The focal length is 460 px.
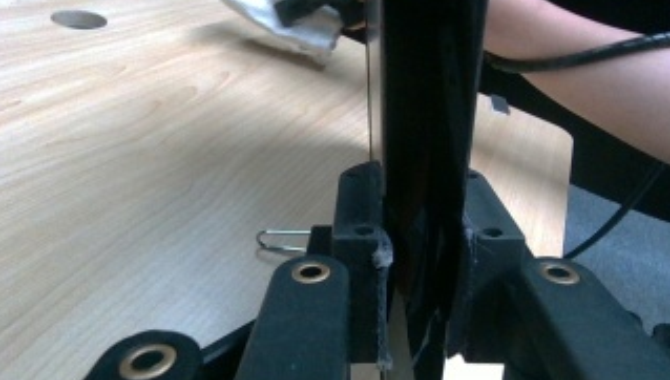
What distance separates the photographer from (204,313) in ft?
0.789

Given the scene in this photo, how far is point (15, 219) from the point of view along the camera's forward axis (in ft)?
0.863

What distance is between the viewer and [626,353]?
0.054 metres

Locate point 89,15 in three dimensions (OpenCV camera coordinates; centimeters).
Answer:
(-25.7, -18.3, 49.0)

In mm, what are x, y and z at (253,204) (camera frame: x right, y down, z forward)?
(-55, 10, 314)

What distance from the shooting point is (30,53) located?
1.326 ft

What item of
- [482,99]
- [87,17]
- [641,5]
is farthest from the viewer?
[641,5]

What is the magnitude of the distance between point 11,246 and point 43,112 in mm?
136

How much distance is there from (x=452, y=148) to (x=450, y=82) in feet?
0.034

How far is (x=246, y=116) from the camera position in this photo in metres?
0.402

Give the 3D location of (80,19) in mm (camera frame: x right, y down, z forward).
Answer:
(-259, -174, 477)

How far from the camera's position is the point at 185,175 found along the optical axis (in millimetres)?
323

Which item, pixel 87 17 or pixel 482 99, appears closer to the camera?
pixel 87 17

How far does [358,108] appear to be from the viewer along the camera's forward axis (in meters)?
0.461

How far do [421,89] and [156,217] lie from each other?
252 millimetres

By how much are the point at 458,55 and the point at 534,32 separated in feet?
1.210

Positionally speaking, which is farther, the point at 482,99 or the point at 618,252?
the point at 618,252

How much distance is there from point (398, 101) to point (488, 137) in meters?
0.435

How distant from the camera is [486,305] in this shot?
7.9 cm

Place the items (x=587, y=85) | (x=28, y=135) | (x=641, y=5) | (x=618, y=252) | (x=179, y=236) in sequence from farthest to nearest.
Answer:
(x=618, y=252) > (x=641, y=5) > (x=587, y=85) > (x=28, y=135) > (x=179, y=236)

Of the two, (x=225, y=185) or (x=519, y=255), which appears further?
(x=225, y=185)

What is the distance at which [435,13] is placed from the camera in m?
0.063

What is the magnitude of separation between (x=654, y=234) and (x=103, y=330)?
172.8 centimetres
